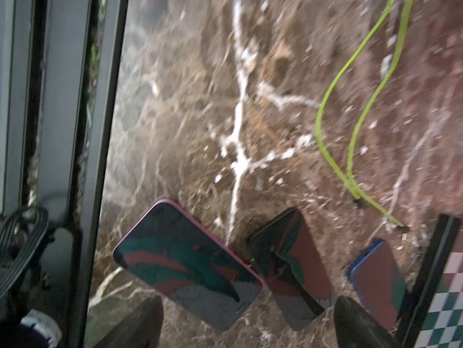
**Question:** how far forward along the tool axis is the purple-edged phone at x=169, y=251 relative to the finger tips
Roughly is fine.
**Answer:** 0.09 m

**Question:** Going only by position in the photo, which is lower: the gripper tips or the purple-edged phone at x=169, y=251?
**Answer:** The gripper tips

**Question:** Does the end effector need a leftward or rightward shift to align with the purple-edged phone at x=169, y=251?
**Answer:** Left

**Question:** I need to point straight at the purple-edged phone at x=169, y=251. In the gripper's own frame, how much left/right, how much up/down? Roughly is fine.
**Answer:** Left by 0.07 m and down by 0.05 m

